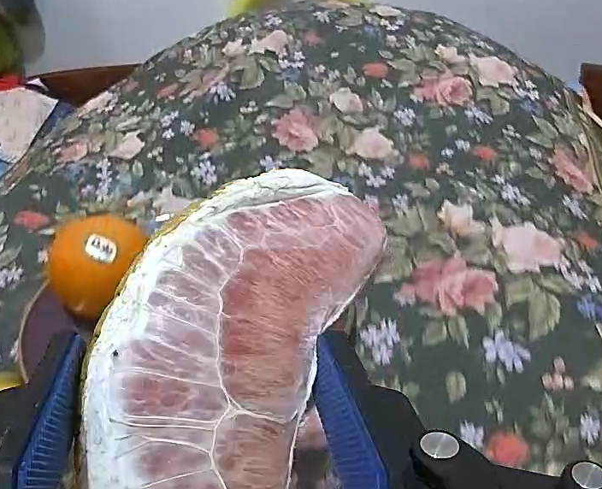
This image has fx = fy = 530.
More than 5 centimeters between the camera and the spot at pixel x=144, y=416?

Yes.

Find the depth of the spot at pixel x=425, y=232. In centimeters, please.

~37.1 centimeters.

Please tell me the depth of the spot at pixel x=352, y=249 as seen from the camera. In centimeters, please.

~13.7 centimeters.

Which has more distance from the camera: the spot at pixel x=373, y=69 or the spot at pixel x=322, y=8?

The spot at pixel x=322, y=8.

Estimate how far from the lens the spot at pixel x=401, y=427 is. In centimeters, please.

~8.9 centimeters.

